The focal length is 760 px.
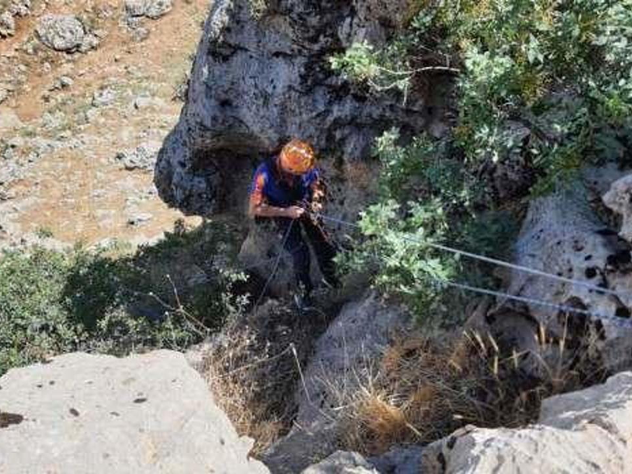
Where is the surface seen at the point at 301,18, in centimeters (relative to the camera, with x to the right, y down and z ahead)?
(-16, -247, 856)

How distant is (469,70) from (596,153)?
0.94 meters

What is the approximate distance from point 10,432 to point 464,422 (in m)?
2.39

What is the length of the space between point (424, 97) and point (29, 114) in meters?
13.1

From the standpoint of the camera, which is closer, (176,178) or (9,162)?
(176,178)

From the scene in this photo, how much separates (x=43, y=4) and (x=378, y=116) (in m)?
13.7

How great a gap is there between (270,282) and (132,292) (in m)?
2.23

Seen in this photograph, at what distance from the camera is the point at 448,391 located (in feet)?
14.5

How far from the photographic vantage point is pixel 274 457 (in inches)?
195

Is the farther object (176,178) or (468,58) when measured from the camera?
(176,178)

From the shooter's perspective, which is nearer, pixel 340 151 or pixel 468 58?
pixel 468 58

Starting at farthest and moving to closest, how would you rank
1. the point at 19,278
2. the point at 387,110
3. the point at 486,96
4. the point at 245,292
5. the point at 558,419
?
the point at 19,278 > the point at 245,292 > the point at 387,110 > the point at 486,96 > the point at 558,419

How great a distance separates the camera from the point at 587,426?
289 cm

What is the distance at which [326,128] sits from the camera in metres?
8.78

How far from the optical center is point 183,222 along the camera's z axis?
1440cm

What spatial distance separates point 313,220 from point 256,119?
2.61 metres

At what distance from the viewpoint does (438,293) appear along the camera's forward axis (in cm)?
465

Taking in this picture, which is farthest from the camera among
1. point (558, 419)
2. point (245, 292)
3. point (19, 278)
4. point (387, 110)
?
point (19, 278)

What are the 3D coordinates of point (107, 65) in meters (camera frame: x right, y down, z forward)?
(-5.13, -4.23, 18.53)

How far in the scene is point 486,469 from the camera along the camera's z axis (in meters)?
2.75

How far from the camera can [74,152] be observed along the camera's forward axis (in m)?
16.7

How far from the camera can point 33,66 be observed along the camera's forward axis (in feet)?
60.6

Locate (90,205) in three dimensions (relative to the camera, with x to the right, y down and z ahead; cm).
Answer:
(-467, -66, 1556)
